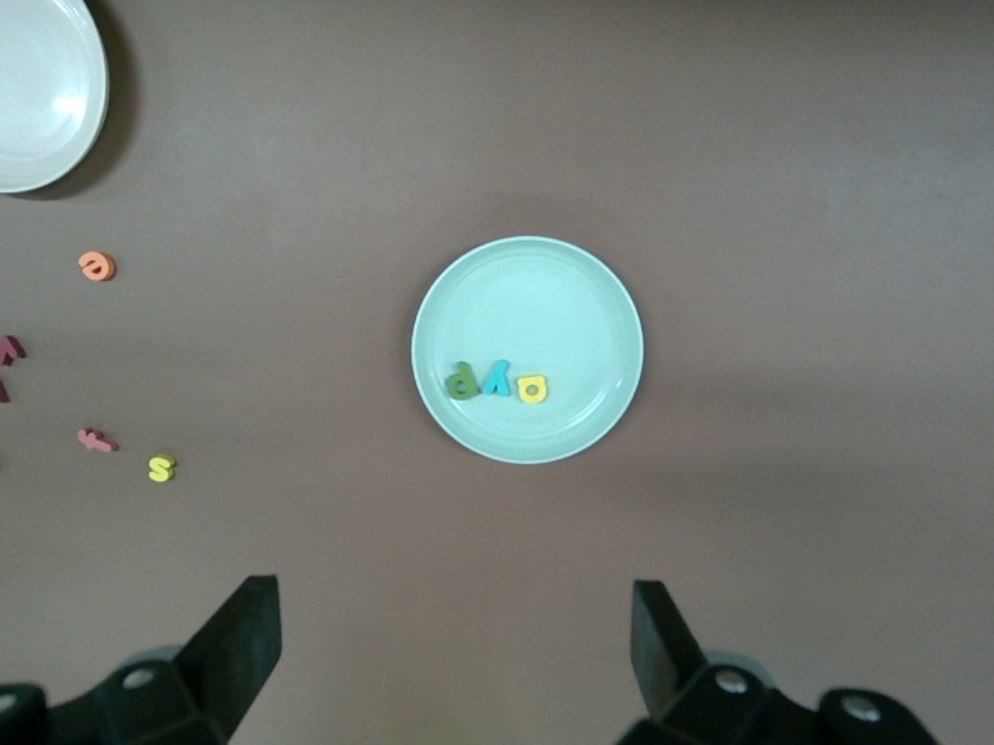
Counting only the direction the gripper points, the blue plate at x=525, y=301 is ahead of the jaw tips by 37.1 cm.
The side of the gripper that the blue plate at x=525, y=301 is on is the right.
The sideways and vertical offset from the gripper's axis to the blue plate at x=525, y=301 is 3.6 cm right and 8.1 cm up.
